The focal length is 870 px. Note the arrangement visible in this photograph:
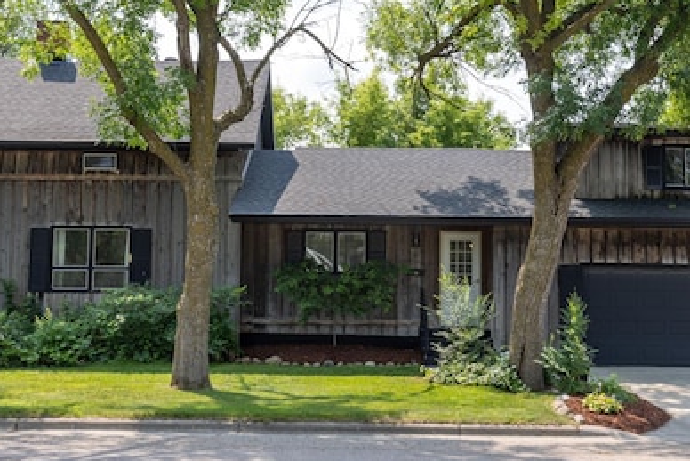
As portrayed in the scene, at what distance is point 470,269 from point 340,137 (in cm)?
2147

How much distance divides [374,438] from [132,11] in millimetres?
6930

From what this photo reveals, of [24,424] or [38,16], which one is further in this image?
[38,16]

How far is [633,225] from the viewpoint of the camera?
53.0 ft

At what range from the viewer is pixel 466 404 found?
37.7ft

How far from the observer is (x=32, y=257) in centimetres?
1735

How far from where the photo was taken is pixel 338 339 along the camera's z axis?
17587mm

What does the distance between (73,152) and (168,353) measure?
15.5ft

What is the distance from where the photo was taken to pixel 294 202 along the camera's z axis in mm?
16876

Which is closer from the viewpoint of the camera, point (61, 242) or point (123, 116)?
point (123, 116)

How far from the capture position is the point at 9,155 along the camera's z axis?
17.6 metres

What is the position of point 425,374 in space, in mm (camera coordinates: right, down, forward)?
(1313, 2327, 14233)

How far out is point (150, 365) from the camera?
15.2 m

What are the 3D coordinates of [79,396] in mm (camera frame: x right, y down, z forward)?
(-3552, 2204, 11862)

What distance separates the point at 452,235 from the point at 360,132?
1681cm

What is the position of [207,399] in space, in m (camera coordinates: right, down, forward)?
(-1.83, 2.24, 11.74)

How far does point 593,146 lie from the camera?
12665 millimetres

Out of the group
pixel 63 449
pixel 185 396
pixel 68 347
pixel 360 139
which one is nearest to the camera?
pixel 63 449

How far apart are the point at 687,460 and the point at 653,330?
26.4 ft

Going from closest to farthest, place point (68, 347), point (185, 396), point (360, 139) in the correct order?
point (185, 396), point (68, 347), point (360, 139)

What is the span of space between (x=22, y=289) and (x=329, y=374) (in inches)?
275

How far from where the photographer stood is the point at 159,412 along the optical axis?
1084cm
